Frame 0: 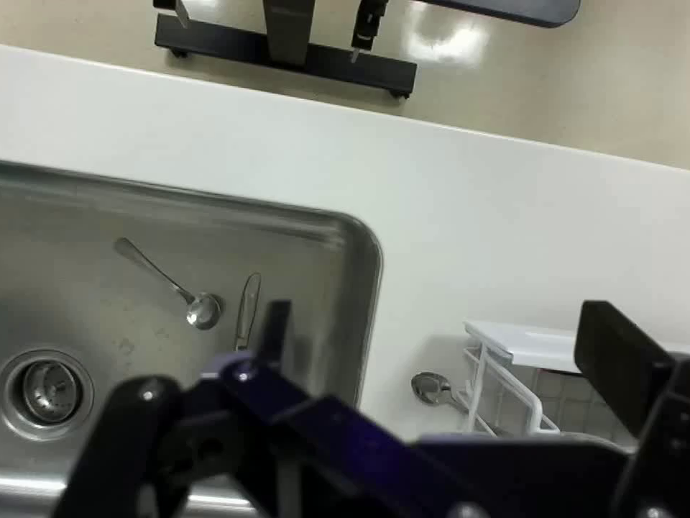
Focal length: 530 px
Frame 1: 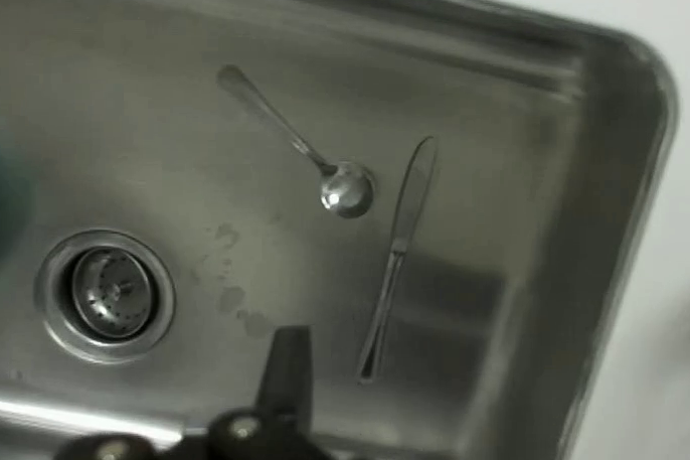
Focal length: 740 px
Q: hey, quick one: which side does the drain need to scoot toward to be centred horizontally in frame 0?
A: right
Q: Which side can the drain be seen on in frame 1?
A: left
